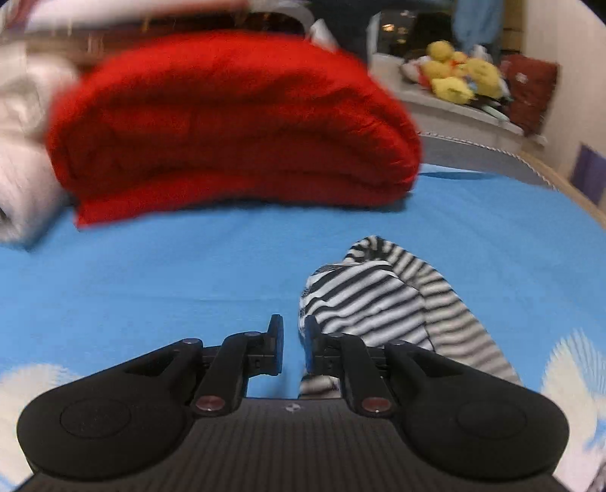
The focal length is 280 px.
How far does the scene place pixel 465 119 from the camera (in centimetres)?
77.3

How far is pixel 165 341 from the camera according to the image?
9.37 inches

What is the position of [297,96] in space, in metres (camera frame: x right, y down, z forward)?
(0.001, -0.170, 0.269)

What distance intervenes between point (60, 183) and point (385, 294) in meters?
0.458

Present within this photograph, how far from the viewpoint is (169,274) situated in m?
0.302

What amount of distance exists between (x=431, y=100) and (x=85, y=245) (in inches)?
38.86

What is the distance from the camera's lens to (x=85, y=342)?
220 mm

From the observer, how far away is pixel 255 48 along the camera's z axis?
10.63 inches

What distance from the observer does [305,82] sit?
26.2 centimetres

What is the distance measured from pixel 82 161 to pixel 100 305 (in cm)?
19.2

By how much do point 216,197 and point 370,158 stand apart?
0.214 metres

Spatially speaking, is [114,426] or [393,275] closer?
[114,426]

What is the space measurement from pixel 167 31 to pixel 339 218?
0.395m

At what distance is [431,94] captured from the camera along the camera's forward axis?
81.3cm

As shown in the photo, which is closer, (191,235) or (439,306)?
(439,306)

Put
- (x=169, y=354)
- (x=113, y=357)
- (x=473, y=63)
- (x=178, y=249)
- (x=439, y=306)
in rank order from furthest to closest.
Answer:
(x=473, y=63), (x=178, y=249), (x=439, y=306), (x=113, y=357), (x=169, y=354)

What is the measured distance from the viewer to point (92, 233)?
0.352m

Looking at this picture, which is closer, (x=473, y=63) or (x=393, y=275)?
(x=393, y=275)

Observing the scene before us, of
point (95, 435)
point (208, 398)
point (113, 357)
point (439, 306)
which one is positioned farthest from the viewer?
point (439, 306)

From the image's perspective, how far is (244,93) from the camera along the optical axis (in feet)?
0.846

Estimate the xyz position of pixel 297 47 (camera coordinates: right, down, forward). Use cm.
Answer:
(0.0, -26.9, 29.4)

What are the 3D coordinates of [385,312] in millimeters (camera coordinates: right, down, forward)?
(82, 56, 249)

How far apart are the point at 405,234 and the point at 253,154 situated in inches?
9.32
